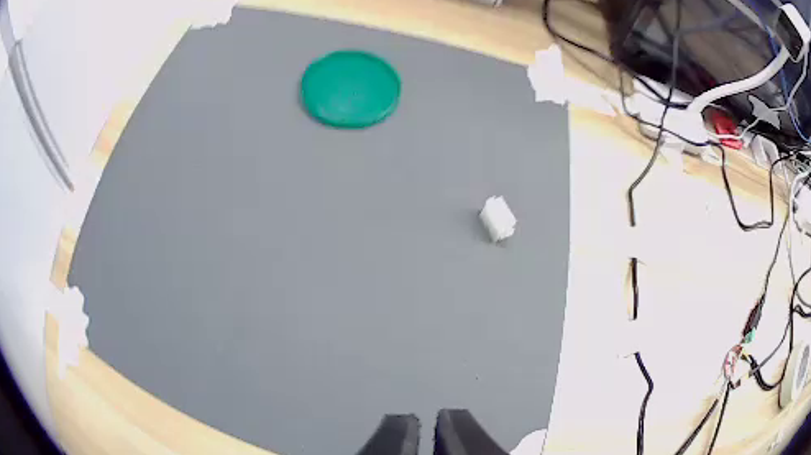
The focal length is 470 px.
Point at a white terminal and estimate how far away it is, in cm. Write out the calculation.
Pixel: (499, 220)
Opposite edges: (488, 198), (507, 236)
Span in pixels = √((507 − 488)² + (236 − 198)²) = 42 px
True span ≈ 3.1 cm
Distance from the camera = focal length × true span / span in pixels = 470 × 3.1 / 42 = 34.7 cm
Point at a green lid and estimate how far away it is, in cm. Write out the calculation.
Pixel: (348, 89)
Opposite edges: (301, 89), (399, 89)
Span in pixels = 399 − 301 = 98 px
True span ≈ 8.3 cm
Distance from the camera = focal length × true span / span in pixels = 470 × 8.3 / 98 = 39.8 cm
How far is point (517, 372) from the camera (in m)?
0.282
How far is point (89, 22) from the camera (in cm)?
24.3
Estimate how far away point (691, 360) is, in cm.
29.8
